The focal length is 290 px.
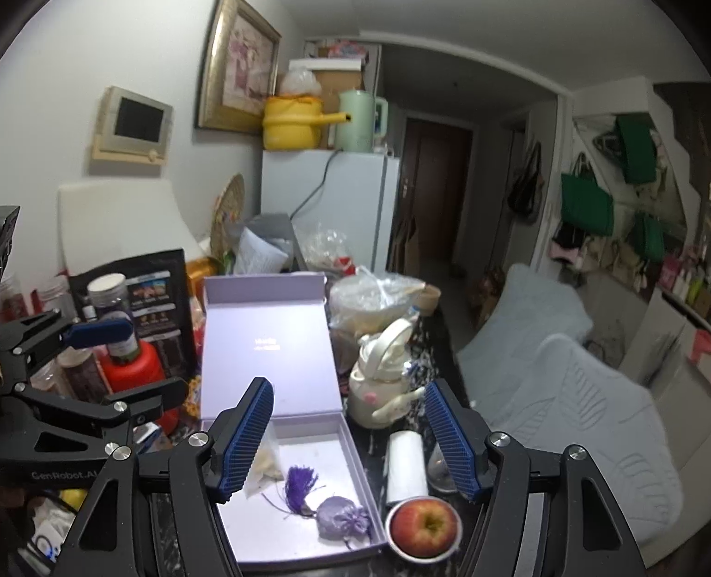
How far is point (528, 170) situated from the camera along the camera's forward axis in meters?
1.772

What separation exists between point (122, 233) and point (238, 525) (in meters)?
0.568

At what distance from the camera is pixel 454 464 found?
7.8 centimetres

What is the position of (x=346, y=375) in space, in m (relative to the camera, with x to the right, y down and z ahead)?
(-0.019, 0.177, 0.563)

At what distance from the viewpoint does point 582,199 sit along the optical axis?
4.137ft

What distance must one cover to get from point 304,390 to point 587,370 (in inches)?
19.56

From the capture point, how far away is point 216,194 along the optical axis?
0.827 meters

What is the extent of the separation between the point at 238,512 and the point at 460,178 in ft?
13.039

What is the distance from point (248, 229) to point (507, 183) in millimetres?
2881

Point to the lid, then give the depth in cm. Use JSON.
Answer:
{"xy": [268, 346], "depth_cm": 45.5}

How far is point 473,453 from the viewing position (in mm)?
71

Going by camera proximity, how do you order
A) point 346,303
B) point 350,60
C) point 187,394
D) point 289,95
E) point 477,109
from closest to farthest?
point 187,394
point 346,303
point 289,95
point 350,60
point 477,109

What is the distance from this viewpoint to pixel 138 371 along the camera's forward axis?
11.82 inches

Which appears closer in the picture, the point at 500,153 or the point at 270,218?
the point at 270,218

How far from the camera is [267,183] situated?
0.987 m

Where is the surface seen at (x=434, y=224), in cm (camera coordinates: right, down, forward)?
(108.3, -89.2, 374.4)

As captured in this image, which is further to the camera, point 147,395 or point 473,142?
point 473,142

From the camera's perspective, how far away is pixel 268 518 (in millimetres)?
271
